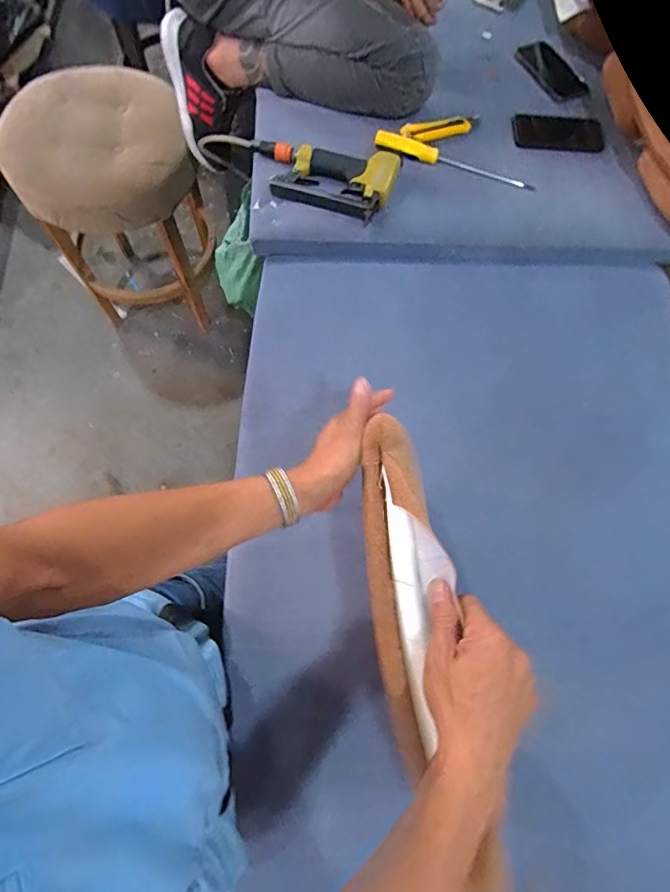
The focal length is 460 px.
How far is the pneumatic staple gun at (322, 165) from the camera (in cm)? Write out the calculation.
Edges: (275, 175), (383, 208)
Actual size across the line of sight ≈ 18.8 cm
Apparent size = sqrt((383 - 275)^2 + (208 - 175)^2) = 113 px
Distance = focal length * actual size / apparent size = 460 * 18.8 / 113 = 76.5 cm
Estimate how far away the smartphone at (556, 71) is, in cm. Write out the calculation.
Edges: (525, 44), (576, 99)
Actual size across the line of sight ≈ 14.5 cm
Apparent size = sqrt((576 - 525)^2 + (99 - 44)^2) = 75 px
Distance = focal length * actual size / apparent size = 460 * 14.5 / 75 = 88.9 cm
